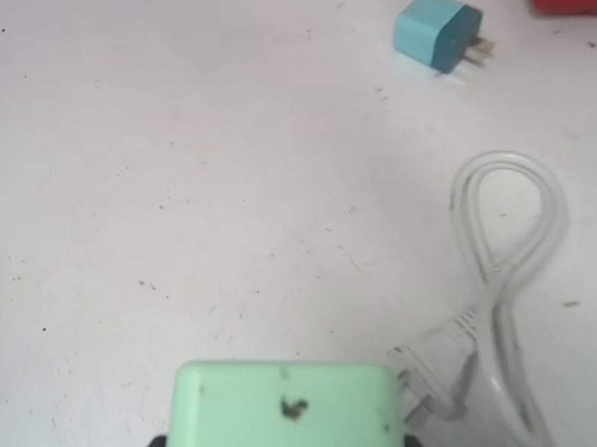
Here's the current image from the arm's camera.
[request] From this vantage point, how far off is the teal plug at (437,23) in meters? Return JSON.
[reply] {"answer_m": 0.307}
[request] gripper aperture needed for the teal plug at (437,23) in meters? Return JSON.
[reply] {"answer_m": 0.044}
